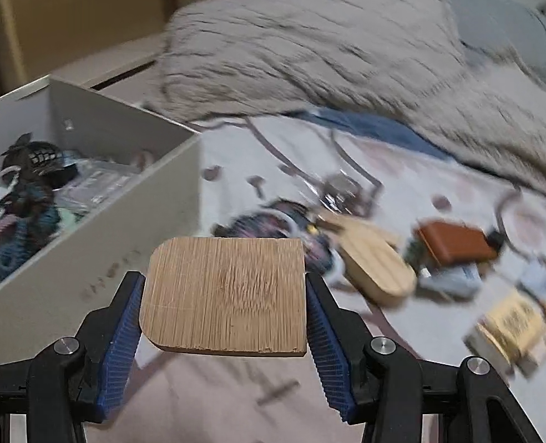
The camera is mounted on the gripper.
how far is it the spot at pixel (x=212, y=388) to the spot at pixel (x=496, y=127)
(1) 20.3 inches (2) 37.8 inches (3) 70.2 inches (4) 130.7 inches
(1) 20.3 inches
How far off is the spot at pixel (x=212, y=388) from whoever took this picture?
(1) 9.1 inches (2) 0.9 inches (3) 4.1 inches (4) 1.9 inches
(1) 9.1 inches
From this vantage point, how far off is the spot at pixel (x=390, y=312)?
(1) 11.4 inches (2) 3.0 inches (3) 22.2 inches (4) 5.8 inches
(1) 11.4 inches
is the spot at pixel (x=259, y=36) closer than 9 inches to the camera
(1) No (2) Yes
(1) No
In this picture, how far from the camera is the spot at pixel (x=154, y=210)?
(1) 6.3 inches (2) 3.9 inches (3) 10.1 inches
(3) 10.1 inches
